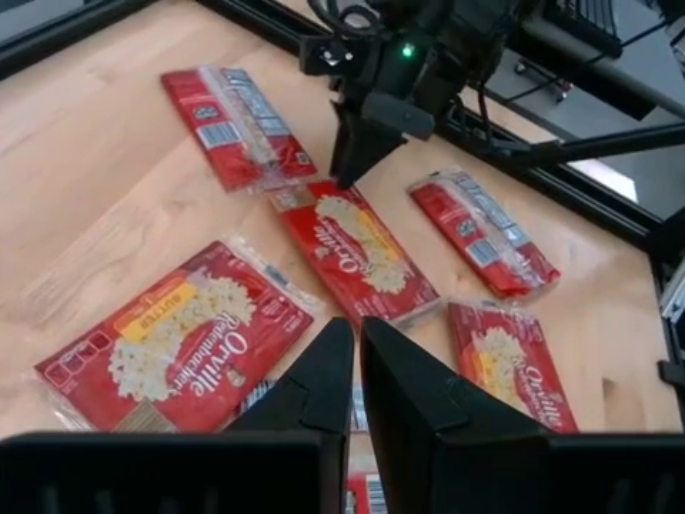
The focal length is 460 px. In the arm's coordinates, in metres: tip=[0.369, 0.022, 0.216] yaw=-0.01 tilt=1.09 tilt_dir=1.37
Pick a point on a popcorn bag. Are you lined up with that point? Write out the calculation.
Popcorn bag: pixel (239, 127)
Where the gripper would land, going straight down: below the picture
Gap right in the picture ≈ -0.022 m
Gap up in the picture ≈ 0.344 m
Picture right, in the arm's axes = (cos(yaw), sin(yaw)) = (cos(-0.01), sin(-0.01)) = (1.000, -0.010)
Picture up, in the arm's axes = (-sin(yaw), cos(yaw)) = (0.010, 1.000)
Move = gap right × picture right + gap up × picture up = -0.022 × (1.000, -0.010) + 0.344 × (0.010, 1.000) = (-0.019, 0.344) m
Target = tip + move = (0.369, 0.022) + (-0.019, 0.344) = (0.350, 0.366) m
Length of the move = √((-0.019)² + 0.344²) = 0.345 m
Lined up (within 0.02 m)? 0.345 ≥ 0.02, so no
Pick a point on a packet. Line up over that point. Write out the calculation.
Packet: pixel (381, 287)
Where the gripper would land, going straight down: below the picture
Gap right in the picture ≈ 0.121 m
Gap up in the picture ≈ 0.186 m
Picture right, in the arm's axes = (cos(yaw), sin(yaw)) = (cos(-0.01), sin(-0.01)) = (1.000, -0.010)
Picture up, in the arm's axes = (-sin(yaw), cos(yaw)) = (0.010, 1.000)
Move = gap right × picture right + gap up × picture up = 0.121 × (1.000, -0.010) + 0.186 × (0.010, 1.000) = (0.123, 0.185) m
Target = tip + move = (0.369, 0.022) + (0.123, 0.185) = (0.492, 0.207) m
Length of the move = √(0.123² + 0.185²) = 0.222 m
Lined up already (within 0.02 m)? 0.222 ≥ 0.02, so no
